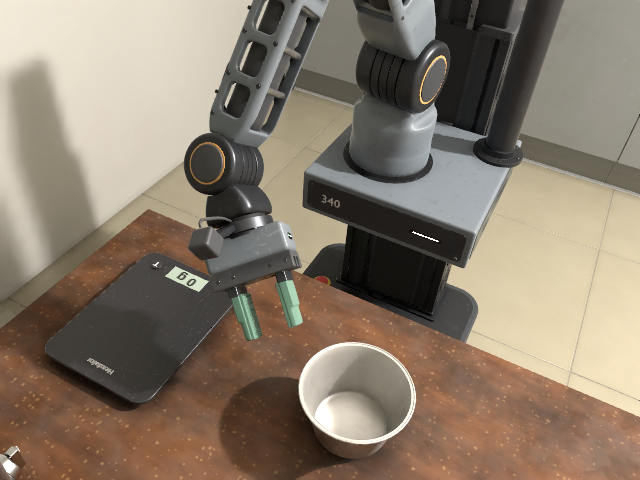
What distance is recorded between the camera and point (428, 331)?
32.42 inches

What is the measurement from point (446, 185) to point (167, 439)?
1.921 ft

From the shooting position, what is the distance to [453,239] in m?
0.91

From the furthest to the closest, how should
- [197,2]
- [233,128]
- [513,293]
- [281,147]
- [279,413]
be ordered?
[281,147], [197,2], [513,293], [279,413], [233,128]

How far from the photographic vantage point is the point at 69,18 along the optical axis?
1592mm

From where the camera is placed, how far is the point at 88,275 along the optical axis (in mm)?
863

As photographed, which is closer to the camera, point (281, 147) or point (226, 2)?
point (226, 2)

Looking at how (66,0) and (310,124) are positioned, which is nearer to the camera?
(66,0)

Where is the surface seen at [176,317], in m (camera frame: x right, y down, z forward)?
(-0.196, 0.106, 0.791)

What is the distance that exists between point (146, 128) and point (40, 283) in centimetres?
63.7

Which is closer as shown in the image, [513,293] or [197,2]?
[513,293]

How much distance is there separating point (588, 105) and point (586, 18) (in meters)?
0.32

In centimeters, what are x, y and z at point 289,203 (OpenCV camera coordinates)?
(-11.4, -13.6, 216.9)

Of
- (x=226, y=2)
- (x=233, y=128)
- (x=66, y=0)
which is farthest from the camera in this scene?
(x=226, y=2)

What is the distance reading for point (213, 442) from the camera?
2.230 feet

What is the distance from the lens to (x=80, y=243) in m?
1.94

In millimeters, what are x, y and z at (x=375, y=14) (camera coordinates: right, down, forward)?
(75, -303, 779)

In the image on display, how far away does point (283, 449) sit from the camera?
2.226 feet

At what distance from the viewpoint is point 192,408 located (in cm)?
71.1

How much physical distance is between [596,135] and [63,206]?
75.67 inches

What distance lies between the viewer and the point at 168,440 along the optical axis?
678mm

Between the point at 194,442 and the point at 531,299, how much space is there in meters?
1.46

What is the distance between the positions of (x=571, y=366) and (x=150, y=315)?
1.34m
